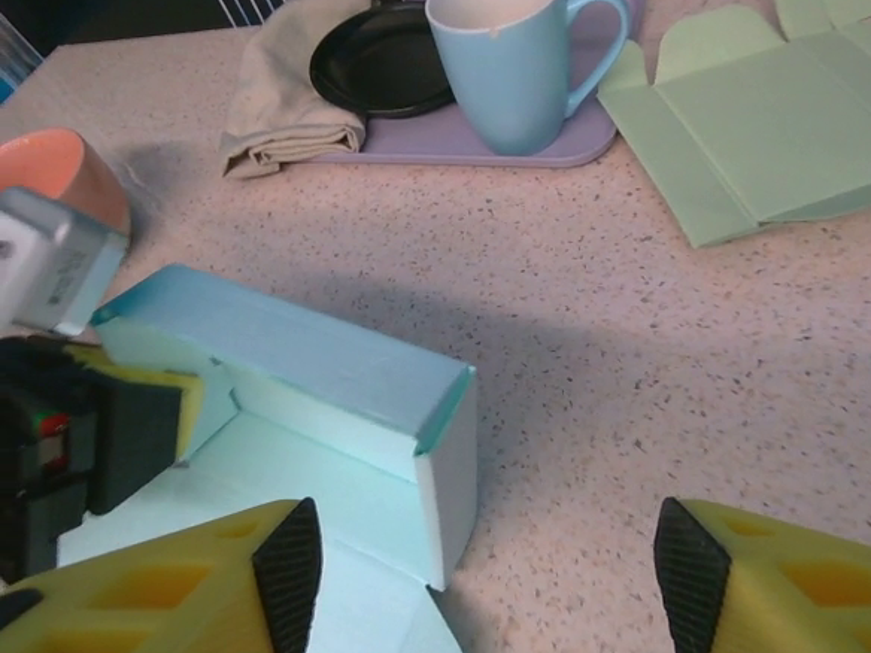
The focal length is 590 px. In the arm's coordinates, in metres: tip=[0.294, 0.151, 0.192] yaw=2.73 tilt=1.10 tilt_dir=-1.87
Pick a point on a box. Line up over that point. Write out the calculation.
Box: at (339, 410)
Going straight down, the gripper lands at: (582, 650)
Offset right in the picture ≈ -0.067 m
Offset up in the picture ≈ 0.063 m
Picture right, in the arm's axes = (cos(yaw), sin(yaw)) = (cos(2.73), sin(2.73)) = (-0.916, 0.400)
Picture up, in the arm's axes = (-sin(yaw), cos(yaw)) = (-0.400, -0.916)
Move = offset right * picture right + offset up * picture up = -0.067 * (-0.916, 0.400) + 0.063 * (-0.400, -0.916) = (0.036, -0.085) m
Target = tip + move = (0.294, 0.151) + (0.036, -0.085) = (0.330, 0.066) m
Length of the move = sqrt(0.036^2 + (-0.085)^2) = 0.092 m
Already lined up (within 0.02 m)? 0.092 >= 0.02, so no
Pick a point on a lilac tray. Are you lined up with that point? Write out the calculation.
Lilac tray: at (439, 137)
Going straight down, the gripper lands at: (582, 650)
Offset right in the picture ≈ -0.071 m
Offset up in the picture ≈ 0.335 m
Picture right, in the arm's axes = (cos(yaw), sin(yaw)) = (cos(2.73), sin(2.73)) = (-0.916, 0.400)
Picture up, in the arm's axes = (-sin(yaw), cos(yaw)) = (-0.400, -0.916)
Move = offset right * picture right + offset up * picture up = -0.071 * (-0.916, 0.400) + 0.335 * (-0.400, -0.916) = (-0.069, -0.335) m
Target = tip + move = (0.294, 0.151) + (-0.069, -0.335) = (0.225, -0.184) m
Length of the move = sqrt((-0.069)^2 + (-0.335)^2) = 0.342 m
Lined up (within 0.02 m)? 0.342 >= 0.02, so no
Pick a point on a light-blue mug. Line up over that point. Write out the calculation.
Light-blue mug: at (501, 45)
Going straight down, the gripper lands at: (582, 650)
Offset right in the picture ≈ -0.006 m
Offset up in the picture ≈ 0.284 m
Picture right, in the arm's axes = (cos(yaw), sin(yaw)) = (cos(2.73), sin(2.73)) = (-0.916, 0.400)
Picture up, in the arm's axes = (-sin(yaw), cos(yaw)) = (-0.400, -0.916)
Move = offset right * picture right + offset up * picture up = -0.006 * (-0.916, 0.400) + 0.284 * (-0.400, -0.916) = (-0.108, -0.263) m
Target = tip + move = (0.294, 0.151) + (-0.108, -0.263) = (0.186, -0.112) m
Length of the move = sqrt((-0.108)^2 + (-0.263)^2) = 0.284 m
Already lined up (within 0.02 m)? 0.284 >= 0.02, so no
